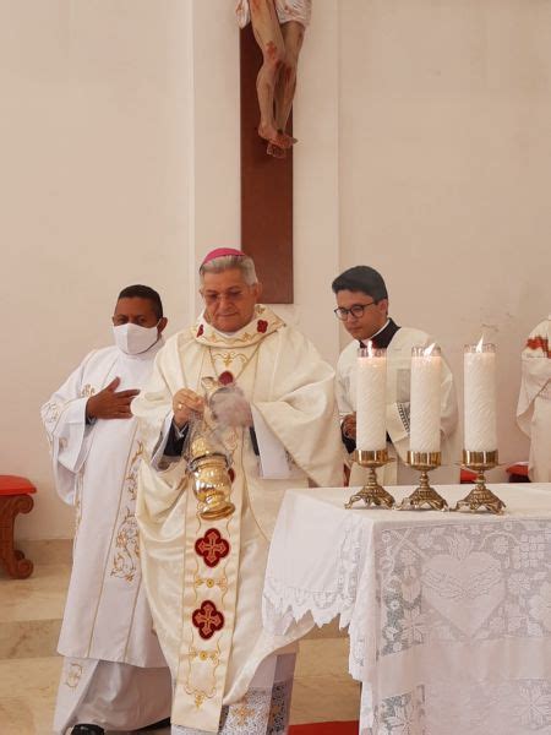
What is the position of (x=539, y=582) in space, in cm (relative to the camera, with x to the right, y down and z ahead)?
(68, 55, 287)

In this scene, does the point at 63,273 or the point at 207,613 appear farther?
the point at 63,273

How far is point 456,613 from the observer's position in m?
2.83

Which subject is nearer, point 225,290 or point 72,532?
point 225,290

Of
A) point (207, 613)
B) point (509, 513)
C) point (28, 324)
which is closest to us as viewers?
point (509, 513)

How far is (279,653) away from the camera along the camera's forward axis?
148 inches

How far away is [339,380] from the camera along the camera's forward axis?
5.43 meters

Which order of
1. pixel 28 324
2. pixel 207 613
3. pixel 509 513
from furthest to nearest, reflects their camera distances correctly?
pixel 28 324 > pixel 207 613 > pixel 509 513

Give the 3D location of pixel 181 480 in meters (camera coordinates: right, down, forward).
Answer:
(-0.34, 0.41, 4.04)

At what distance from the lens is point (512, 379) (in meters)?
8.16

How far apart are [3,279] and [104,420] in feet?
9.04

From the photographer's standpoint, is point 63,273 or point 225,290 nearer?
point 225,290

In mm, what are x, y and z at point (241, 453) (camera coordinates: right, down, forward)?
(-121, 309, 4012)

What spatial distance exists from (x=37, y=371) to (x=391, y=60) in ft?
10.8

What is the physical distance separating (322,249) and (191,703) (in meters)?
4.36

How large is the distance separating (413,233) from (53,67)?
2712mm

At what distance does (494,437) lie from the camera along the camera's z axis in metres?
2.96

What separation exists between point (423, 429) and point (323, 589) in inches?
20.3

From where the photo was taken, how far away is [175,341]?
14.0 feet

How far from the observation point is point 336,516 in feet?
10.1

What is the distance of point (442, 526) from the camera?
9.36ft

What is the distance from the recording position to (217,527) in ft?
13.0

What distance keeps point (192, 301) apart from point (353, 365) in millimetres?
2419
